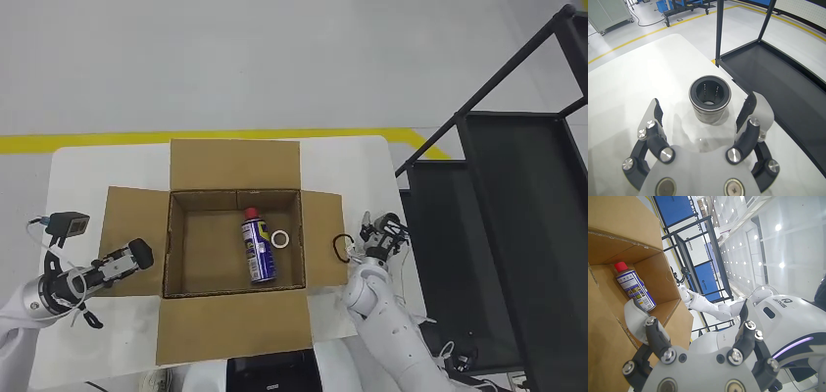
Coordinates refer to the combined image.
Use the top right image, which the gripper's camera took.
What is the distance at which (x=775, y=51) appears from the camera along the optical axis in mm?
511

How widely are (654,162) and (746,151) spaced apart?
0.14 m

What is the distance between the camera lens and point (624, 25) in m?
2.17

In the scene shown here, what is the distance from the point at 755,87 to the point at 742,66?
139 mm

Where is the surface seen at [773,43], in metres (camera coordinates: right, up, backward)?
(1.025, 0.734, -1.207)

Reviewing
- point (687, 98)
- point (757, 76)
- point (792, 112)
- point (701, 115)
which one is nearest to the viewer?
point (701, 115)

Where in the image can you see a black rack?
(774, 71)

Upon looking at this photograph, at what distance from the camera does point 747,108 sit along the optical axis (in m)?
0.09

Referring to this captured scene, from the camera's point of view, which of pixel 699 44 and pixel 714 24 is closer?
pixel 699 44

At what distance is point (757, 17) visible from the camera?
63.42 inches

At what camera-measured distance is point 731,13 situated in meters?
1.78

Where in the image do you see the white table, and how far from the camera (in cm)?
(643, 73), 22.1 cm

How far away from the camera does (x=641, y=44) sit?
4.945ft

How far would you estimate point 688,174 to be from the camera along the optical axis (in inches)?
1.95

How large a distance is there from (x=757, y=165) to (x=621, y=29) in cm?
330.3

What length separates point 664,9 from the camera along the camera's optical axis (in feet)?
7.08

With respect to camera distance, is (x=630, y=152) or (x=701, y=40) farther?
(x=701, y=40)

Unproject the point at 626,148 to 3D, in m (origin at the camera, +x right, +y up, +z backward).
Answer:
(-0.129, -0.092, -0.140)

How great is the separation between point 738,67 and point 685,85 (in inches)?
15.21

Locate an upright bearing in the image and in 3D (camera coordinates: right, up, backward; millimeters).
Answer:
[710, 108], at (7, -15, -94)
